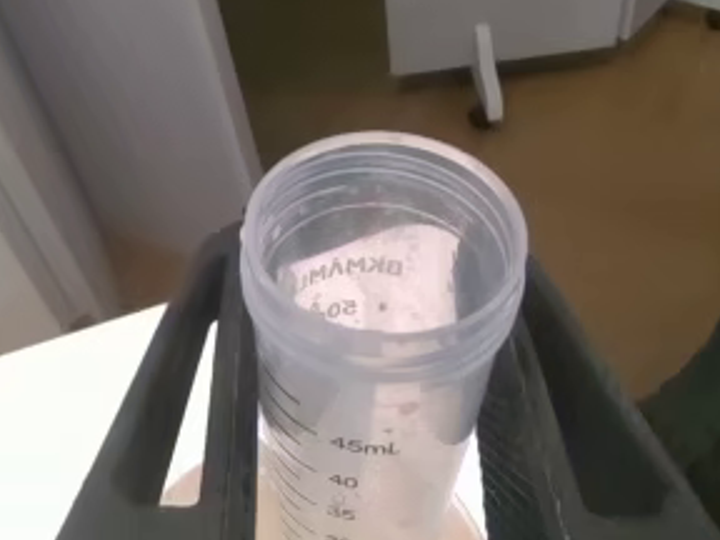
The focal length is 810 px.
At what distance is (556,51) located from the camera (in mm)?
1460

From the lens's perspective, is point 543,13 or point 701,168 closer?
point 701,168

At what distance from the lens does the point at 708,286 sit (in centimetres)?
116.9

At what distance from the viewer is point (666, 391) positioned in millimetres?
987

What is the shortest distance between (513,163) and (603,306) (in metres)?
0.31

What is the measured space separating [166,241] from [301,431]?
1.20 m

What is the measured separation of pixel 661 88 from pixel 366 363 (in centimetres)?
146.6

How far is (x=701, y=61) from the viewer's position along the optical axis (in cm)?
146.8

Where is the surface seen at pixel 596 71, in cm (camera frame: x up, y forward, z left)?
(35.1, 148.3, -41.5)

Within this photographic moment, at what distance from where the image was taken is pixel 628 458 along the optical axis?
0.09m

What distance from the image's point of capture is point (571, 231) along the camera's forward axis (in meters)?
1.26

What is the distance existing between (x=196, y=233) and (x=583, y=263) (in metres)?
0.58

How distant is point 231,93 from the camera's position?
1002 millimetres

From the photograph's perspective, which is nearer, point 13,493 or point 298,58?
point 13,493

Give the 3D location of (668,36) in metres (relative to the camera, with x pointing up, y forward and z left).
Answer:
(0.420, 1.519, -0.553)

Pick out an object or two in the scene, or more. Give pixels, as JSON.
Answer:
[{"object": "clear graduated test tube", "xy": [376, 408]}]

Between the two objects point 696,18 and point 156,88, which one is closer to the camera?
point 156,88

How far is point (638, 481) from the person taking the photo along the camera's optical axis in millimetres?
87
